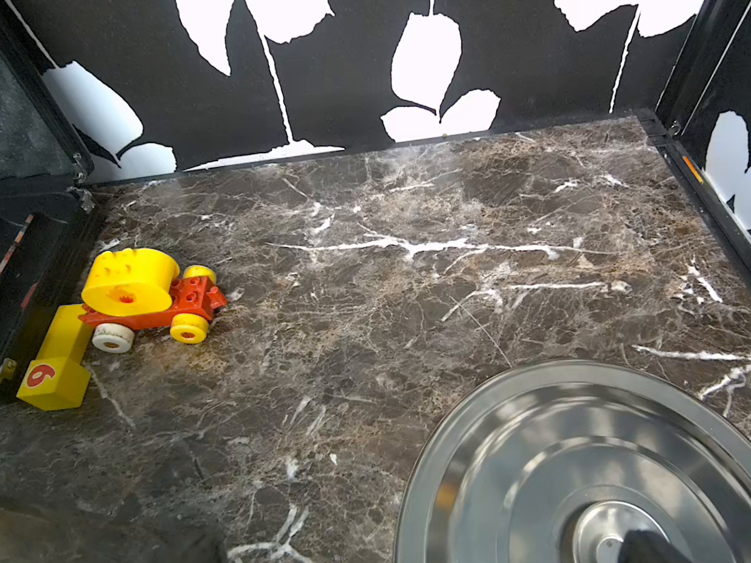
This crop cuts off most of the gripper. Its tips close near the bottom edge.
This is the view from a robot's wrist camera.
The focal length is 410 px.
### Along the gripper's pointing direction, how far is the fingertip plane from the yellow block located at (128,284)?
22.1 centimeters

### The yellow block located at (128,284) is on the left or the right of the end effector?
left

### In this wrist-cam shot, is the lid located at (577,453) on the left or the right side of the fingers?
right

### Forward distance along the tool axis, fingertips to the lid located at (577,453)?
14.4 centimeters

